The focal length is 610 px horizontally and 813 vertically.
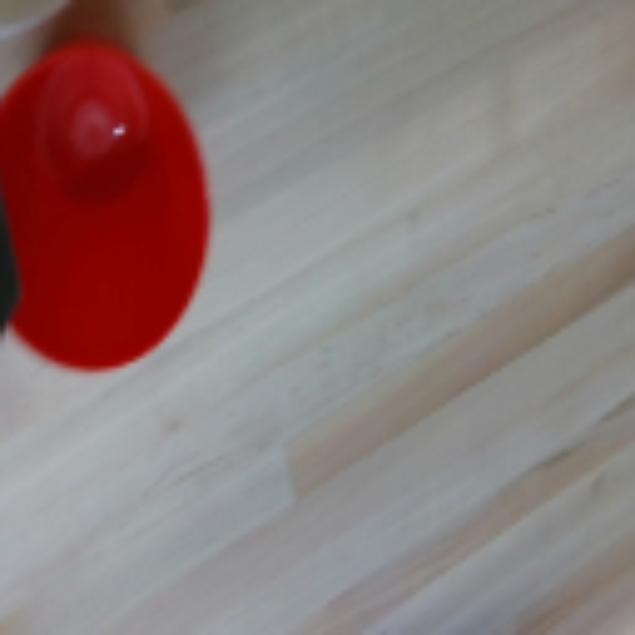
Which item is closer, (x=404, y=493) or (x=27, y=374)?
(x=27, y=374)

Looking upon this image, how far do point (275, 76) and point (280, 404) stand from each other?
0.14 m

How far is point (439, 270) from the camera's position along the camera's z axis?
14.20 inches

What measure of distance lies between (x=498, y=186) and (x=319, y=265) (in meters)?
0.11

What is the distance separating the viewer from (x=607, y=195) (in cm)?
38.6

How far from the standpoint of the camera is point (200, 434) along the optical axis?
337mm

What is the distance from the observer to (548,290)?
0.39m

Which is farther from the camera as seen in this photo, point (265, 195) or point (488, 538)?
point (488, 538)

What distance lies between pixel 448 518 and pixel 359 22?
0.842 feet

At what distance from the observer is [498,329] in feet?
1.28

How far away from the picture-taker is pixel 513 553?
459 millimetres

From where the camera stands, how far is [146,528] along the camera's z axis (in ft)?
1.12

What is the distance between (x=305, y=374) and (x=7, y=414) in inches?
5.97

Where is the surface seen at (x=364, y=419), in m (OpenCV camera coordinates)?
(0.028, 0.048, 0.375)

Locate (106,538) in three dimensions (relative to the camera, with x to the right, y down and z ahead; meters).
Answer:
(-0.114, 0.090, 0.333)

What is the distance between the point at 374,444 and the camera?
384 mm
